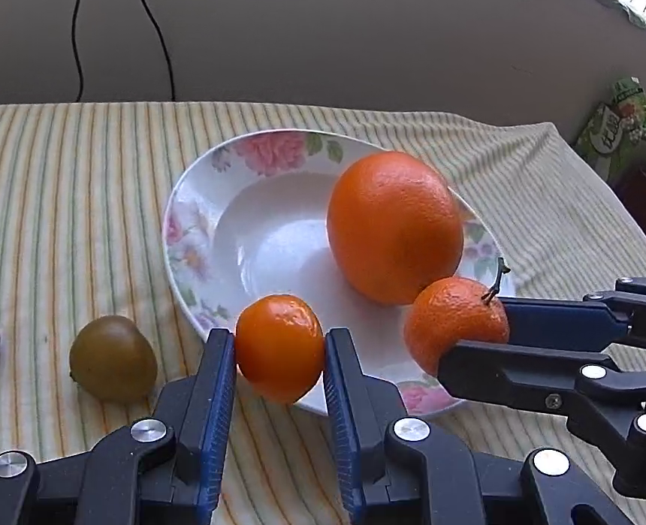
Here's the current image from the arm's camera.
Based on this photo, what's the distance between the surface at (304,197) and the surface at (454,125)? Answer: around 8.0 inches
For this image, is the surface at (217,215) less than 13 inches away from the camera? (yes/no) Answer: yes
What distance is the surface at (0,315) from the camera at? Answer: around 6.5 inches
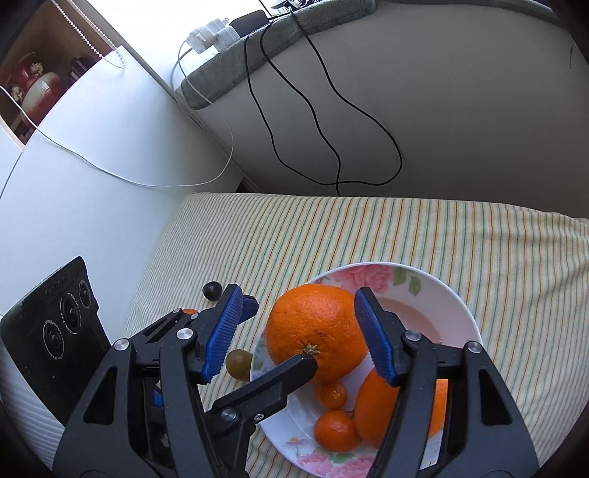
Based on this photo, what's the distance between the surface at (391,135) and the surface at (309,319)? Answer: around 12.5 inches
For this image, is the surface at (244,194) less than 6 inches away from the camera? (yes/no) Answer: no
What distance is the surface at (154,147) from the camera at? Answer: around 15.5 inches
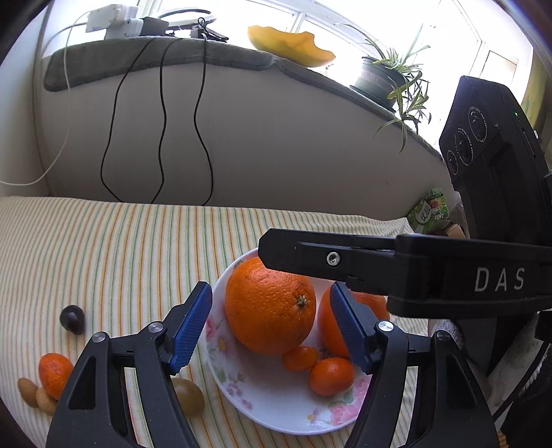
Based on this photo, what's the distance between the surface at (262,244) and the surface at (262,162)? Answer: around 13.6 inches
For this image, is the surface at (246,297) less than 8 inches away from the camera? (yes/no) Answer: yes
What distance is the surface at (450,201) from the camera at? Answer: around 29.9 inches
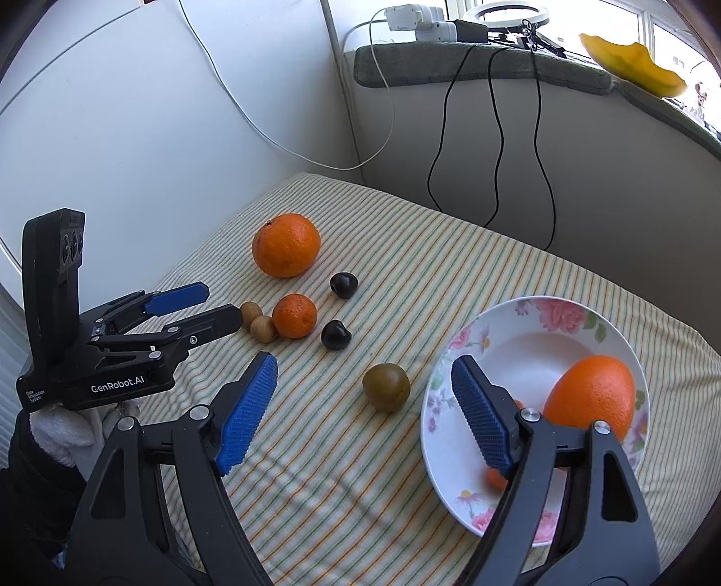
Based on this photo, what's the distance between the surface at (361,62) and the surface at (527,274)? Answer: around 16.7 inches
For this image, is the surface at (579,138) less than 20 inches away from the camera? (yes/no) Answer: yes
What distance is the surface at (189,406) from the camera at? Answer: around 7.8 inches
